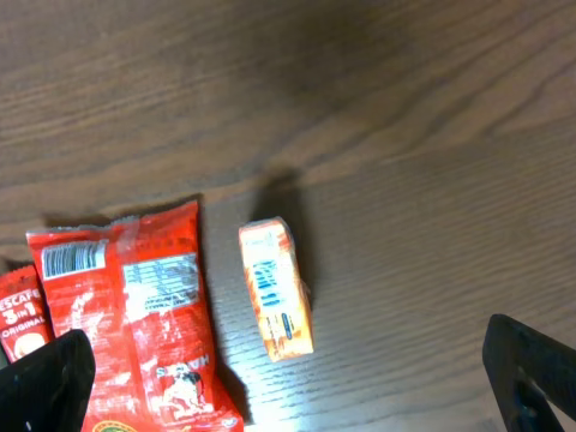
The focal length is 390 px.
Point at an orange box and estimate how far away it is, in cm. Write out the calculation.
Pixel: (273, 277)
Edge pixels: (259, 222), (293, 356)
Size in pixels = √((293 - 259)² + (356 - 222)²) = 138 px
Real size ≈ 7.6 cm
Distance = focal length · real size / size in pixels = 390 · 7.6 / 138 = 21.5 cm
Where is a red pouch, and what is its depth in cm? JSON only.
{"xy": [9, 293], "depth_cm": 24.1}
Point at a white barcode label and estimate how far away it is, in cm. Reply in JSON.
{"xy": [70, 258], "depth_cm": 23.5}
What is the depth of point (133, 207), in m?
0.26
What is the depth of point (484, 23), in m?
0.26
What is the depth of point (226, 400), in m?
0.25
